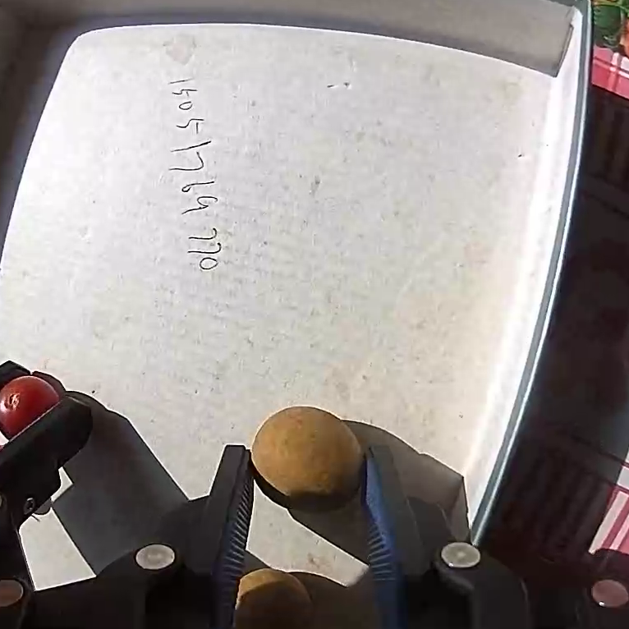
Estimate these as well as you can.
| the round tan fruit real width | 2.6 centimeters |
| distance camera to the round tan fruit | 11.0 centimeters |
